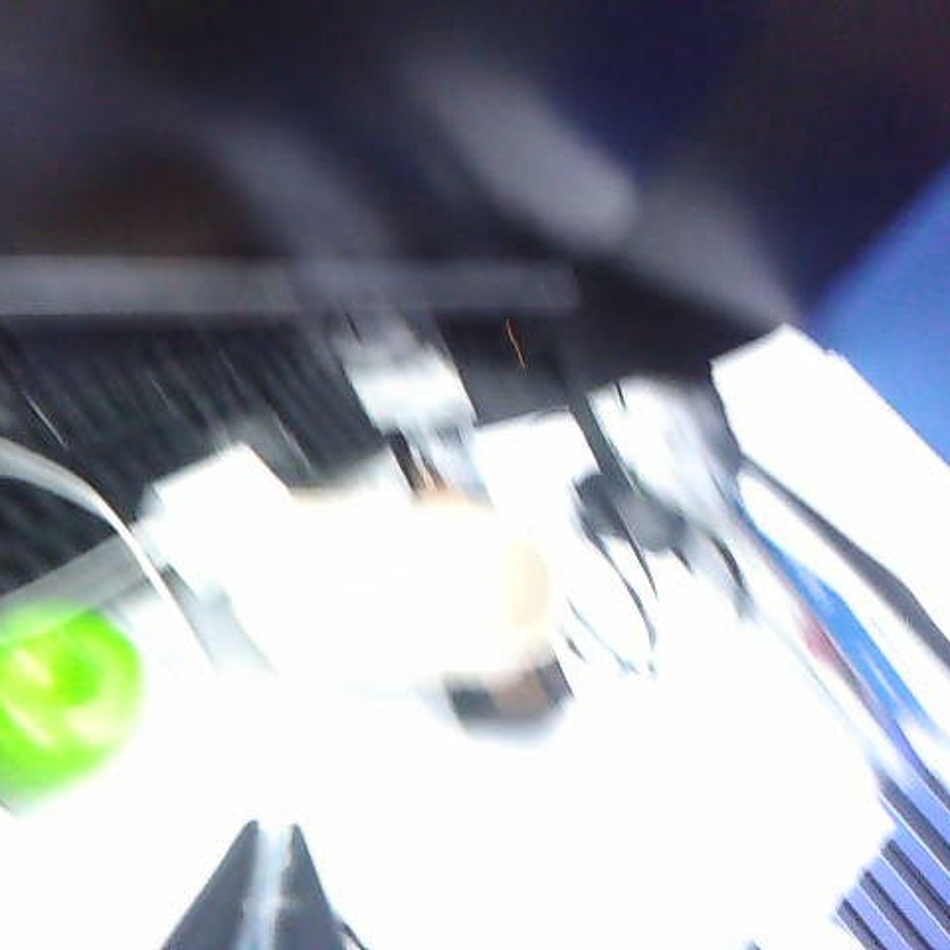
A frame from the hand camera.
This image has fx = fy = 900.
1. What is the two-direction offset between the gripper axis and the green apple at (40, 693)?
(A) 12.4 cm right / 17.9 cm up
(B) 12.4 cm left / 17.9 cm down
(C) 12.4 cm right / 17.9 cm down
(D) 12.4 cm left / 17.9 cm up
B
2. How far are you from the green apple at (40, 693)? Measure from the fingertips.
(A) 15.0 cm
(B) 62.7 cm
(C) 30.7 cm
C
